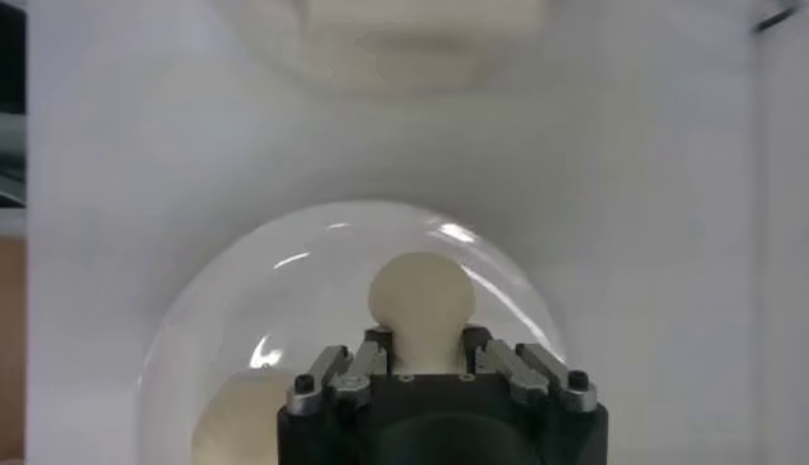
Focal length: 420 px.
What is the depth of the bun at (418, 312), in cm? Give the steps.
Physical size ≈ 5.5 cm
Edges: (371, 312), (473, 312)
Apparent size = 473 - 371 = 102 px
Depth = focal length · physical size / apparent size = 420 · 5.5 / 102 = 22.6 cm
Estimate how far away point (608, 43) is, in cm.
34.7
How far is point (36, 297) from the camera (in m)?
0.29
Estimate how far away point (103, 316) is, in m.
0.29
